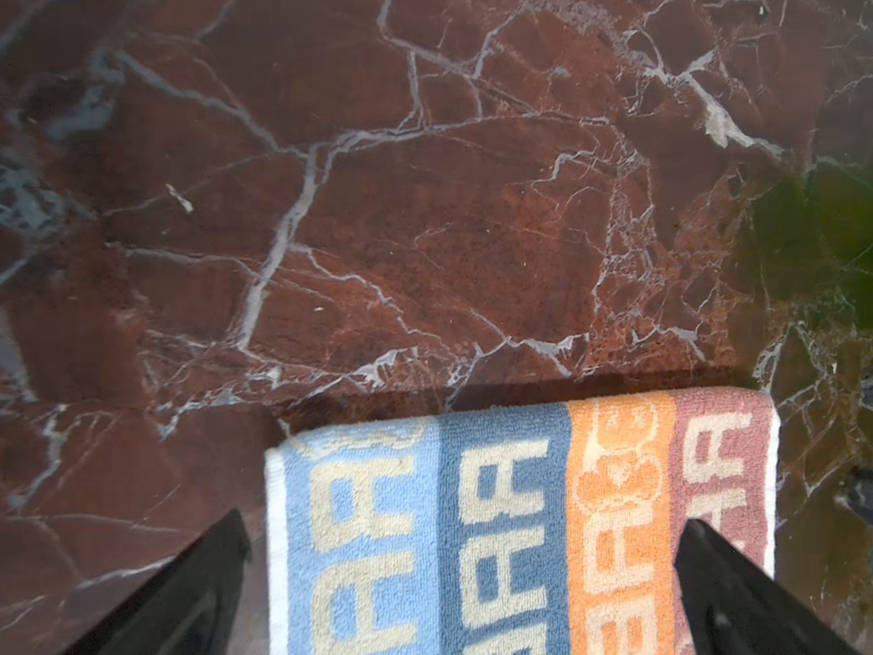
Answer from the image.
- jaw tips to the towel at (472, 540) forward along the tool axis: 69 mm
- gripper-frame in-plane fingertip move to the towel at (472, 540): right: 7 mm, down: 92 mm
